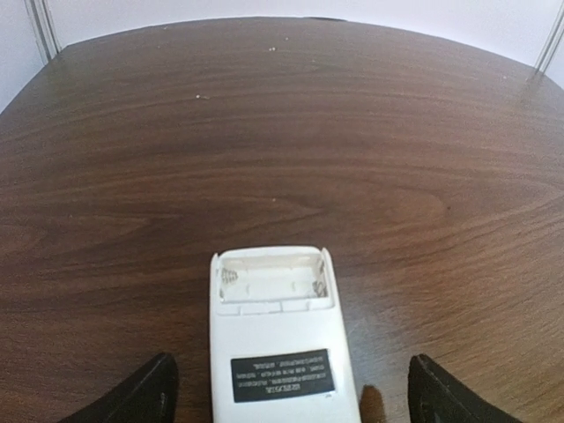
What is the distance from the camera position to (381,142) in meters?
0.22

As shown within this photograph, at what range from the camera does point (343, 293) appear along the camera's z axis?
0.457 ft

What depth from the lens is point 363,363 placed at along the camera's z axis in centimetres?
11.9

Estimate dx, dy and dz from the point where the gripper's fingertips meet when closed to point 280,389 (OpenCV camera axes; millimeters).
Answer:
(-4, 8, 2)

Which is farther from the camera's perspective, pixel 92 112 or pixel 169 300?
pixel 92 112

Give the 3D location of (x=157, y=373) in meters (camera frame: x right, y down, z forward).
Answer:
(-0.042, 0.048, 0.079)

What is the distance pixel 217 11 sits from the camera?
42.4cm

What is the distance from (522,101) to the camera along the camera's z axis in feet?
1.10

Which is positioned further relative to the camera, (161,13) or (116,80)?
(161,13)

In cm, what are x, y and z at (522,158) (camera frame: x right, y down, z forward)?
(23.6, -6.3, 23.3)

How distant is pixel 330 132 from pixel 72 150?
0.21m

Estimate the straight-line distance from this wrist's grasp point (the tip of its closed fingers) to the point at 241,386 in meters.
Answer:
0.02

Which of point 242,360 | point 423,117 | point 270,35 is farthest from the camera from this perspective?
point 270,35

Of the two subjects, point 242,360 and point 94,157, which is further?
point 94,157

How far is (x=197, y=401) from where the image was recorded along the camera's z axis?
0.10 m

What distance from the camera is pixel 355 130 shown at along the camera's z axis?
22.2 cm

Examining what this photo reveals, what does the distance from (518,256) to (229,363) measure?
19.0cm

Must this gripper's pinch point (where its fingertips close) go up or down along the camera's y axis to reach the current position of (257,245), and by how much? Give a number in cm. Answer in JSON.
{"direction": "up", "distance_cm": 4.0}

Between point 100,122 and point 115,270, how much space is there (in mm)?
154

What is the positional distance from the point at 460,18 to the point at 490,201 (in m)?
0.54

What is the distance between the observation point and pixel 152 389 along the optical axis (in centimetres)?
7.4

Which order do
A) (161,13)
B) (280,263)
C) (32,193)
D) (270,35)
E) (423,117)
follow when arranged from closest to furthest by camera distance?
(280,263)
(32,193)
(423,117)
(270,35)
(161,13)

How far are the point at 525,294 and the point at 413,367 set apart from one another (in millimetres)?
117

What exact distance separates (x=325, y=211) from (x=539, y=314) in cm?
15.5

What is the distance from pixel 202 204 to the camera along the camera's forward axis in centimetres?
16.6

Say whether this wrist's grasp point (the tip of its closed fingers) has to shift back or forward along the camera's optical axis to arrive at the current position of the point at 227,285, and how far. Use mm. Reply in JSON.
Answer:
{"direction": "forward", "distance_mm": 26}

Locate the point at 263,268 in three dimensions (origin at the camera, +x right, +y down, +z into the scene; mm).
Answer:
(-11, 21, 126)
